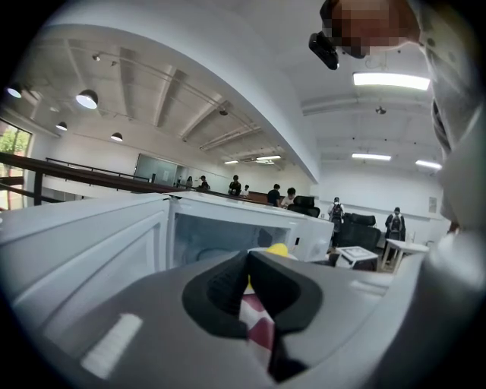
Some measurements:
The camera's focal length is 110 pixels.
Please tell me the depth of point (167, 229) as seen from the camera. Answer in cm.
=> 20
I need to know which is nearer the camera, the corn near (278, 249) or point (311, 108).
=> corn near (278, 249)
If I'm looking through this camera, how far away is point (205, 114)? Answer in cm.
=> 298
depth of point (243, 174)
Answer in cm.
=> 562
